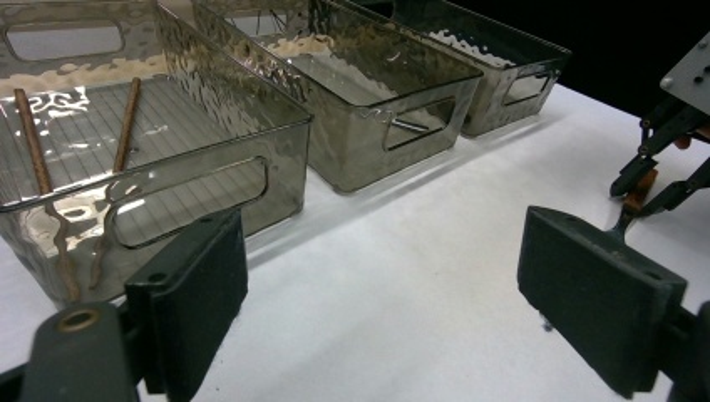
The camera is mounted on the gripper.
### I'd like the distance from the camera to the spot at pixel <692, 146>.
45 cm.

